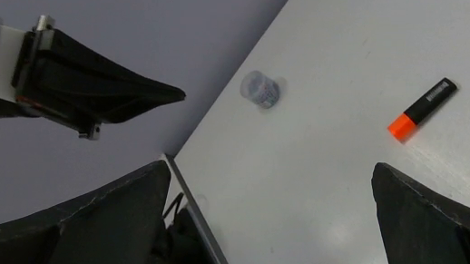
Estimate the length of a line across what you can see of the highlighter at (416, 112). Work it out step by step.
True span ~ 10.4 cm
Edges: (393, 135), (451, 80)
Span in the image = sqrt((451 - 393)**2 + (135 - 80)**2) = 80 px
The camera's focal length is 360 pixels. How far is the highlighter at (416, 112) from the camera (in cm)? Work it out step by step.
Distance from the camera = focal length * true span / span in the image = 360 * 10.4 / 80 = 46.8 cm
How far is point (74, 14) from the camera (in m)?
0.66
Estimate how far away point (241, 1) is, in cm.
81.1
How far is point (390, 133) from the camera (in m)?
0.51
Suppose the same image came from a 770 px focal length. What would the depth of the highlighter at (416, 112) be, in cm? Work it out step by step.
Distance from the camera = focal length * true span / span in the image = 770 * 10.4 / 80 = 100.1 cm
